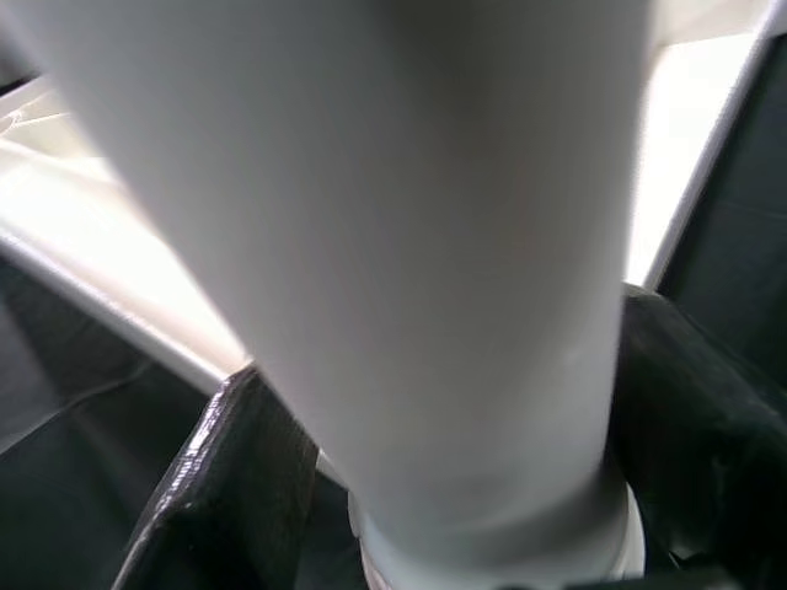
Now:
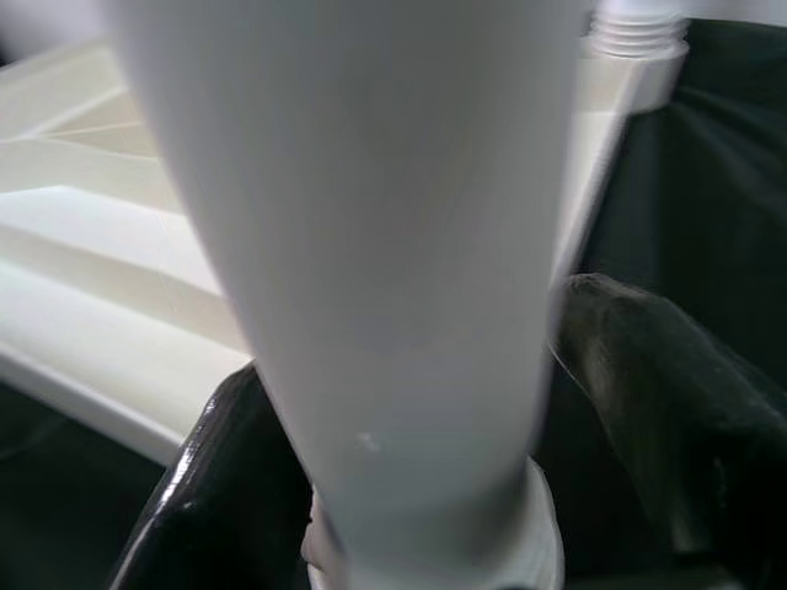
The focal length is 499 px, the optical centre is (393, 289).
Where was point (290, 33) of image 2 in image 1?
out of view
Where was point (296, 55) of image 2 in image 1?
out of view
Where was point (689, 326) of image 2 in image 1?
on the gripper
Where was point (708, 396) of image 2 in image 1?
on the gripper
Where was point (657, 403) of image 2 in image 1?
on the gripper
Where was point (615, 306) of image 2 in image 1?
on the gripper
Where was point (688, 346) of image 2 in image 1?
on the gripper
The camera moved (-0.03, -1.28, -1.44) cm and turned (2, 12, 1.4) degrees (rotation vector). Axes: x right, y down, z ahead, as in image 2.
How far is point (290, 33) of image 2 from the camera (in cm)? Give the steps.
Same point in image 1: out of view, so can't triangulate
Depth ≈ 5.4 cm
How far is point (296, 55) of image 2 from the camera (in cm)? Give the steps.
Same point in image 1: out of view, so can't triangulate
Depth ≈ 5.4 cm
